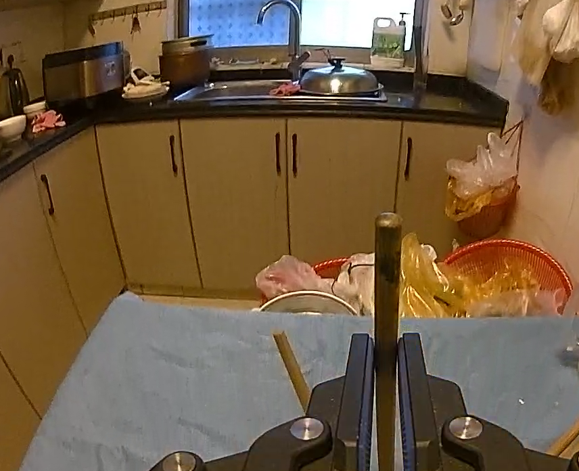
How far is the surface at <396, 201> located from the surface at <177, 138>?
Estimated: 31.0 inches.

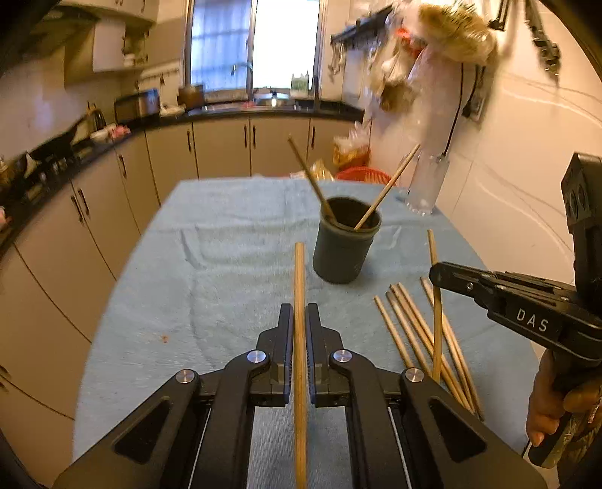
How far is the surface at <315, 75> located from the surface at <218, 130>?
Estimated: 39.0 inches.

